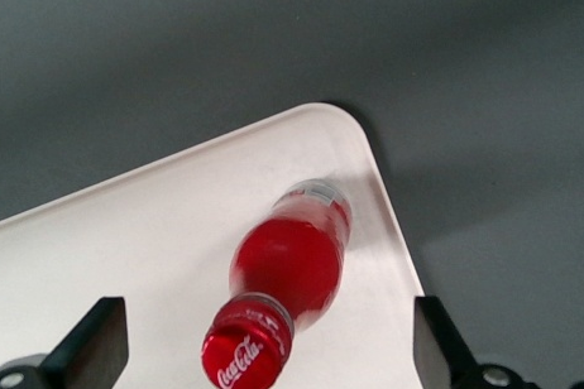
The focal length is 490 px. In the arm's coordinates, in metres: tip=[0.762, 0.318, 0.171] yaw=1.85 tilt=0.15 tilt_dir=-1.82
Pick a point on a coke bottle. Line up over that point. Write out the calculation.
Coke bottle: pixel (290, 283)
Where the gripper would land: (289, 258)
Gap right in the picture ~ 0.002 m
Gap up in the picture ~ -0.008 m
Picture right, in the arm's axes = (cos(yaw), sin(yaw)) = (cos(1.85), sin(1.85)) = (-0.276, 0.961)
Picture up, in the arm's axes = (-sin(yaw), cos(yaw)) = (-0.961, -0.276)
Move = gap right * picture right + gap up * picture up = 0.002 * (-0.276, 0.961) + (-0.008) * (-0.961, -0.276) = (0.007, 0.004) m
Goal = tip + move = (0.762, 0.318) + (0.007, 0.004) = (0.769, 0.322) m
Distance to move = sqrt(0.007**2 + 0.004**2) = 0.008 m
Lined up already (within 0.02 m)? 0.008 < 0.02, so yes
